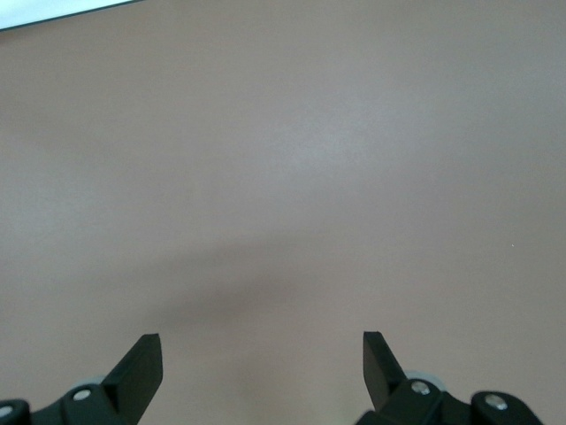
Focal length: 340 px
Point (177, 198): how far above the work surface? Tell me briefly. Its height is 0.000 m.
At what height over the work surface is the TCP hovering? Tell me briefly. I'd estimate 0.482 m.
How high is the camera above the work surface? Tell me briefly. The camera is at 0.640 m.
